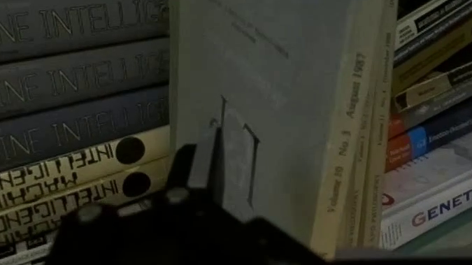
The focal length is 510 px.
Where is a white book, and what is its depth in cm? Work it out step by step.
Pixel: (434, 186)
Edge pixels: (419, 157), (449, 217)
Apparent size = sqrt((449 - 419)^2 + (217 - 157)^2) = 67 px
Real size ≈ 8.0 cm
Distance from the camera = focal length * real size / apparent size = 510 * 8.0 / 67 = 60.9 cm
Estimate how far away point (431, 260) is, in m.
0.099
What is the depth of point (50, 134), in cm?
36.6
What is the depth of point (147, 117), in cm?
40.3
